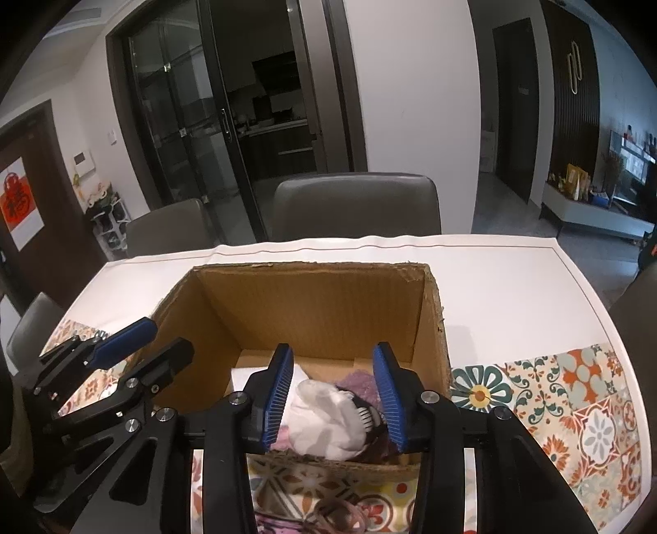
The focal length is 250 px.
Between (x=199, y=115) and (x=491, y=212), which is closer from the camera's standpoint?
(x=199, y=115)

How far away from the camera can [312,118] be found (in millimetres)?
1218

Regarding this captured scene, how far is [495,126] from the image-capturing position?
2.243 m

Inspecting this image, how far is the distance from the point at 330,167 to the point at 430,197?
106.4 centimetres

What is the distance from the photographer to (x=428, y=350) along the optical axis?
16.5cm

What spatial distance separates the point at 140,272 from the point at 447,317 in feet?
2.428

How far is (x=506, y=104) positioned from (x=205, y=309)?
345.2 centimetres

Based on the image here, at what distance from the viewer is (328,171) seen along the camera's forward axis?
4.562 feet

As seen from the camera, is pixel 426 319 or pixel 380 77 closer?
pixel 426 319

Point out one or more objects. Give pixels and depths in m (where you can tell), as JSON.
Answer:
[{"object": "pinkish cord", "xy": [341, 514]}, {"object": "crumpled white cloth", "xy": [325, 419], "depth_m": 0.143}, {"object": "box", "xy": [312, 267], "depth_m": 0.205}, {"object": "patterned tablecloth", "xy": [575, 403]}]

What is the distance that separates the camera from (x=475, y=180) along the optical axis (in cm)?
108.2

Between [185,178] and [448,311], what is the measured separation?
175.3 centimetres

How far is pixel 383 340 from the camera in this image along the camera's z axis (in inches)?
9.77

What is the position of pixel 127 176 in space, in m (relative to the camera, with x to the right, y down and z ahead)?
(-1.483, -0.768, 1.260)

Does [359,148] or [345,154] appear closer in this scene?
[359,148]

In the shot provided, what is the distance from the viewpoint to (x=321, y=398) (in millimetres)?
153

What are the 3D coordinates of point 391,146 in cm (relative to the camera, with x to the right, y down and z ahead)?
(27.9, -64.8, 105.7)

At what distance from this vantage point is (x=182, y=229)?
600 millimetres
